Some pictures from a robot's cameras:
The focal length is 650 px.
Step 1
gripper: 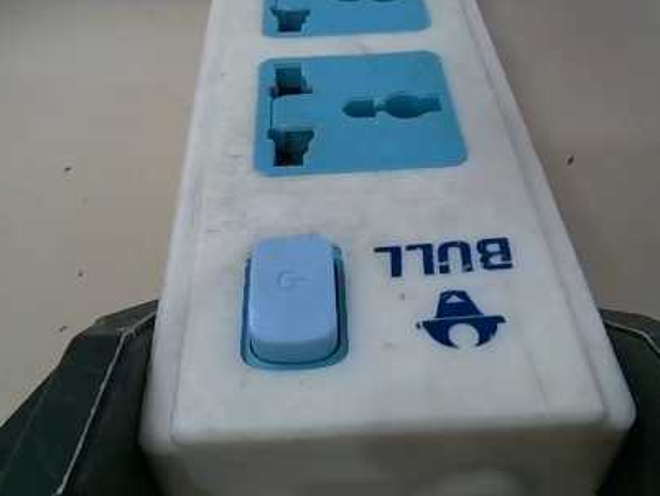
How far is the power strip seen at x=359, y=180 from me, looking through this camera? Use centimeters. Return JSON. {"value_cm": 9.4}
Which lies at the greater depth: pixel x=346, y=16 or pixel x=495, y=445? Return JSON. {"value": "pixel x=346, y=16"}
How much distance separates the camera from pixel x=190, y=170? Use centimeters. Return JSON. {"value_cm": 9.9}
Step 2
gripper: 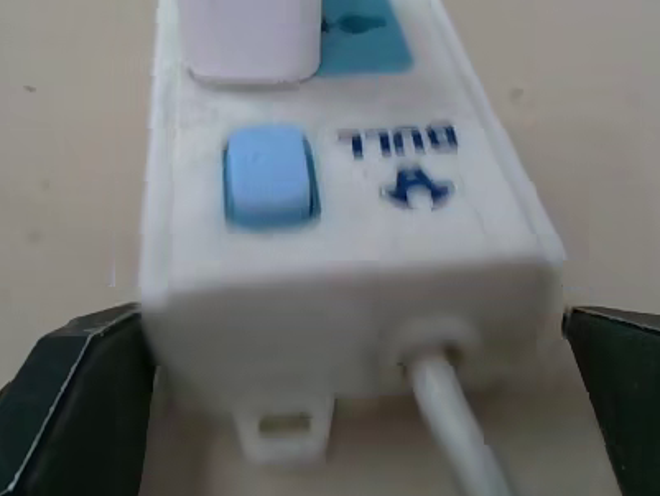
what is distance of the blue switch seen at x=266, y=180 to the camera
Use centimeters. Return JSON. {"value_cm": 8.8}
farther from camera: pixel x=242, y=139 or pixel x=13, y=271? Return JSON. {"value": "pixel x=13, y=271"}
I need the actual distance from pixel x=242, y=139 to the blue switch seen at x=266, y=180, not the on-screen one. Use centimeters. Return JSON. {"value_cm": 1.0}
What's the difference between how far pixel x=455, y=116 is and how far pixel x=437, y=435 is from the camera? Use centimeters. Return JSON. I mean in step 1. {"value_cm": 3.6}
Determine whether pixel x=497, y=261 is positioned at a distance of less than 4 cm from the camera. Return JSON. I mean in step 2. {"value": false}
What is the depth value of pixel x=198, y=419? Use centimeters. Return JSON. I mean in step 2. {"value_cm": 10.4}
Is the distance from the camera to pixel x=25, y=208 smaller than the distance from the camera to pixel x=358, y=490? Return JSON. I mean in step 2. {"value": false}
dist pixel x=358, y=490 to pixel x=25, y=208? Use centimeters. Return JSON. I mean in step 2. {"value_cm": 8.8}
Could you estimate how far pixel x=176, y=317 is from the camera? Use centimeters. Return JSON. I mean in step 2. {"value_cm": 8.1}
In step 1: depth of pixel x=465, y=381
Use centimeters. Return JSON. {"value_cm": 7.1}
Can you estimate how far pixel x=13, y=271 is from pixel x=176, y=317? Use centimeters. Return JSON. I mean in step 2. {"value_cm": 5.7}
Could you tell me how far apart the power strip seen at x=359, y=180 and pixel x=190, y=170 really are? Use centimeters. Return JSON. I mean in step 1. {"value_cm": 2.6}
